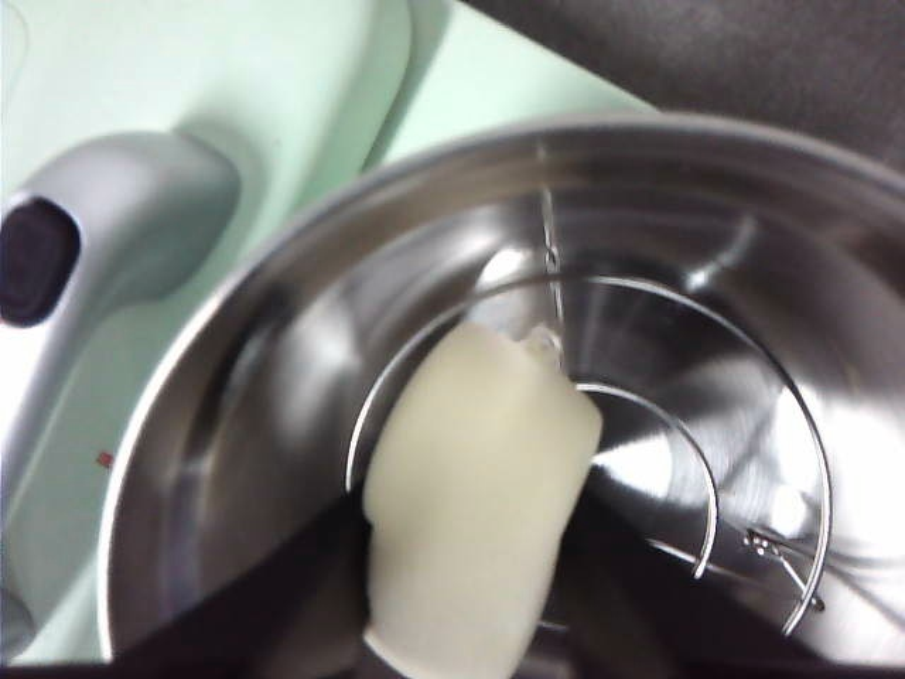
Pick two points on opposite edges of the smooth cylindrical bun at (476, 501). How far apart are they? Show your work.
Actual size ~ 3.1 cm
Endpoints: (369, 466), (564, 531)
Size in the image = sqrt((564 - 369)**2 + (531 - 466)**2) = 206 px
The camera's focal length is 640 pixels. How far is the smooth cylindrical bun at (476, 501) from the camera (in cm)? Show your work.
Distance from the camera = focal length * actual size / size in the image = 640 * 3.1 / 206 = 9.6 cm
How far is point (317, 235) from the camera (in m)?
0.097
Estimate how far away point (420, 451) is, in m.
0.095
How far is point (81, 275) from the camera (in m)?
0.109
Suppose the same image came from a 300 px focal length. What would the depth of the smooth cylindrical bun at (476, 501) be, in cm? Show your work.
Distance from the camera = focal length * actual size / size in the image = 300 * 3.1 / 206 = 4.5 cm
